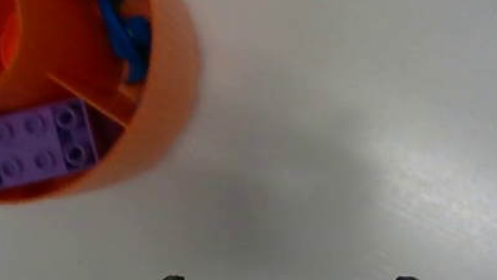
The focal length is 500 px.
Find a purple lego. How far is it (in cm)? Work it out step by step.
Position in the image: (39, 143)
Edge pixels: (19, 111), (36, 181)
Apparent size = √((36 - 19)² + (181 - 111)²) = 72 px
Real size ≈ 3.2 cm
Depth = focal length · real size / apparent size = 500 · 3.2 / 72 = 22.2 cm
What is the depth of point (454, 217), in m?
0.30
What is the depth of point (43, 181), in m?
0.24
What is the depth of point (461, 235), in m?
0.30
